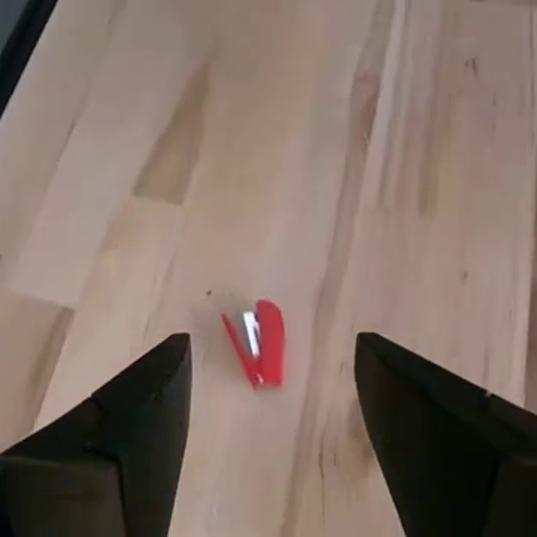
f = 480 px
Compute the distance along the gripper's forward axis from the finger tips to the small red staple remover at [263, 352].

Still 103 millimetres.

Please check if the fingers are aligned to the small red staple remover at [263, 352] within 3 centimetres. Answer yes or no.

no

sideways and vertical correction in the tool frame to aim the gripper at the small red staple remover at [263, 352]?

Go 4 millimetres right and 62 millimetres down.

